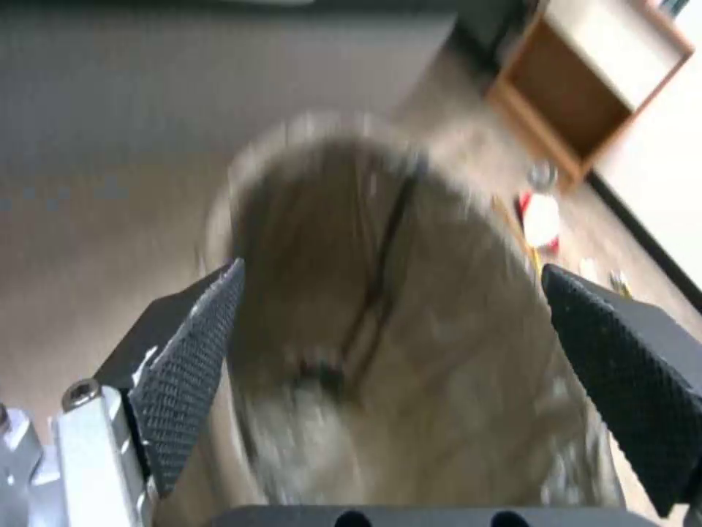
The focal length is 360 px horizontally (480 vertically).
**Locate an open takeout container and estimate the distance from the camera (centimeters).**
not found

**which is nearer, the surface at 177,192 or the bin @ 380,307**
the bin @ 380,307

